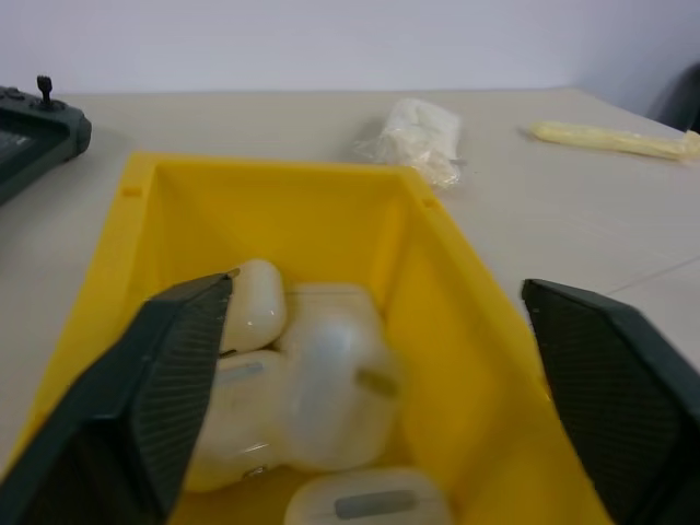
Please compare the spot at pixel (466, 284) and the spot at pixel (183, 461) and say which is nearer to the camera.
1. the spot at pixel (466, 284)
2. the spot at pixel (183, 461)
2
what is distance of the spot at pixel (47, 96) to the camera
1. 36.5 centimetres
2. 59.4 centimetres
1
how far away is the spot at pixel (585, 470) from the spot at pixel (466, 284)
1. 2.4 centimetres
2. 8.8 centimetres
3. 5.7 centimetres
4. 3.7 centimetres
2
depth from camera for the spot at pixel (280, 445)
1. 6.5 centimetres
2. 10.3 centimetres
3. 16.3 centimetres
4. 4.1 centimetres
3
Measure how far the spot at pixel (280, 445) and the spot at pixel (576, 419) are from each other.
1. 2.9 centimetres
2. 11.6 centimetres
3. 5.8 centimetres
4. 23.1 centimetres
2
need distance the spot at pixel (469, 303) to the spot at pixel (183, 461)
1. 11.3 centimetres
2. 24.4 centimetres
1
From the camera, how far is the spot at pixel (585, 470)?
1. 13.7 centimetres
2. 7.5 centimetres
2
